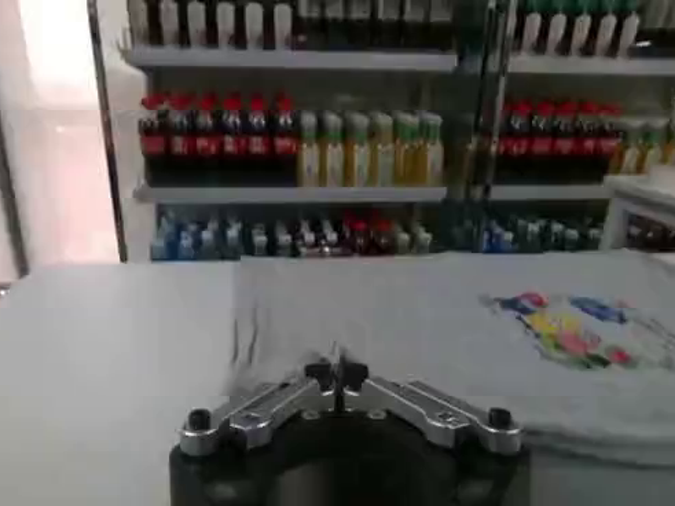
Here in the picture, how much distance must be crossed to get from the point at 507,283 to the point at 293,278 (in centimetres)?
24.4

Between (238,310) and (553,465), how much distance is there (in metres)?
0.286

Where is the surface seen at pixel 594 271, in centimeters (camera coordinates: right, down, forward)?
(31.2, 2.3, 57.4)

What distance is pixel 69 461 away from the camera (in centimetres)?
25.1

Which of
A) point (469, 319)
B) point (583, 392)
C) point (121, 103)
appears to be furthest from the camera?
point (121, 103)

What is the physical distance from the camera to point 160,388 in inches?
12.57

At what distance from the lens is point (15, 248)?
1.755 metres

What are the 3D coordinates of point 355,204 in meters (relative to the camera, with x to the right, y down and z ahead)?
(0.055, -0.160, 1.501)

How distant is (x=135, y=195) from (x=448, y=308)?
1.017 metres

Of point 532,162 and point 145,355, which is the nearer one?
point 145,355

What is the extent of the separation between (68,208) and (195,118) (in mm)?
948

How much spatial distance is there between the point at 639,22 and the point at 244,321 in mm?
1511

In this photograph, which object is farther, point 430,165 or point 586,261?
point 430,165

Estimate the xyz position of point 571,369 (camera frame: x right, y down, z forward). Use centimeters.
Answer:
(18.7, 9.3, 37.6)

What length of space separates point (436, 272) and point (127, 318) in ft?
1.132

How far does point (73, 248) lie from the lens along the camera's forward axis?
1.833 m

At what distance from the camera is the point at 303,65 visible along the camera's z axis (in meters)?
1.181

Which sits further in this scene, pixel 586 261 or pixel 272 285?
pixel 586 261

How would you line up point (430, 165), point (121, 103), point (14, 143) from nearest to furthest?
1. point (121, 103)
2. point (430, 165)
3. point (14, 143)

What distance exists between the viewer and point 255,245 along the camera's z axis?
1.319 m

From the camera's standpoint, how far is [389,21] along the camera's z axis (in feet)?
4.026

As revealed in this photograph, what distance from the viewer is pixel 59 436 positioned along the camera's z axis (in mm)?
269

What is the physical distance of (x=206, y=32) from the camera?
115.1 cm
